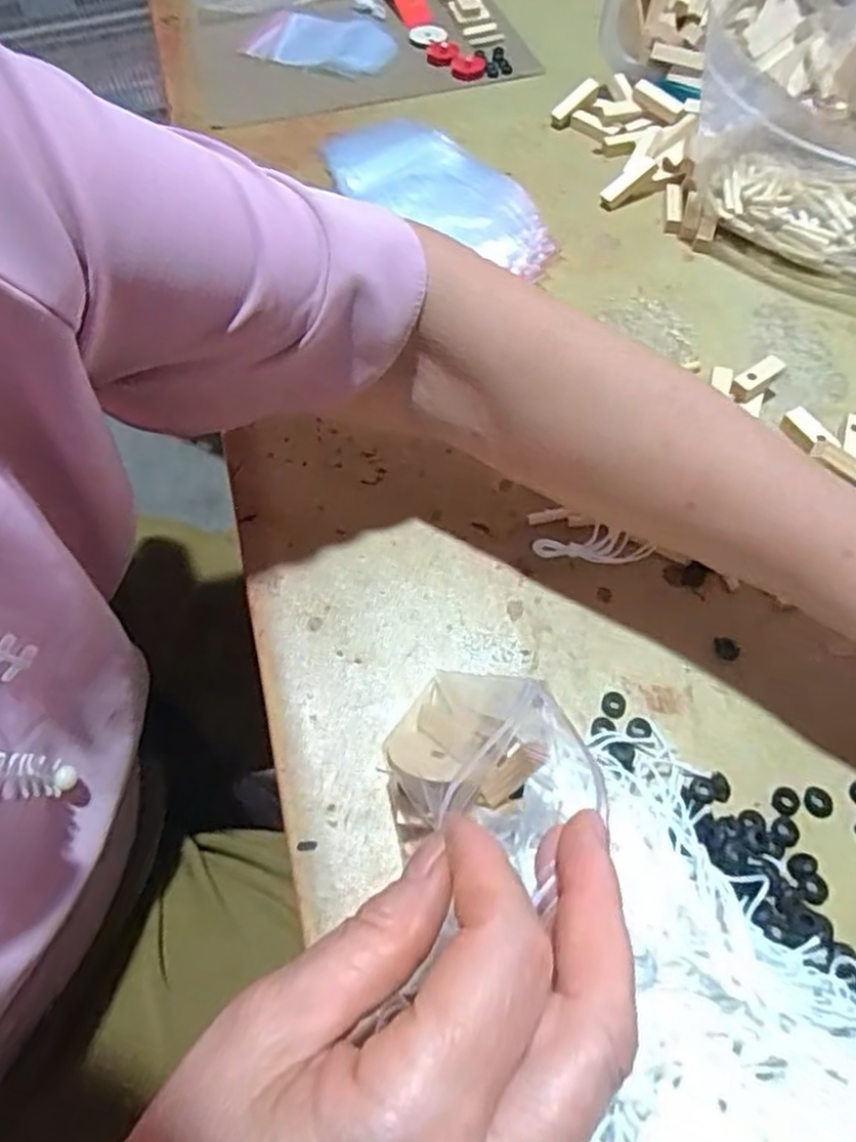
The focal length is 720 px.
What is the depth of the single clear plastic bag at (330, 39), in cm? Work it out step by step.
Endpoints: (247, 41), (397, 51)
Actual size: about 13.7 cm
Size in the image = sqrt((397 - 247)^2 + (51 - 41)^2) = 150 px
Depth = focal length * actual size / size in the image = 720 * 13.7 / 150 = 65.8 cm
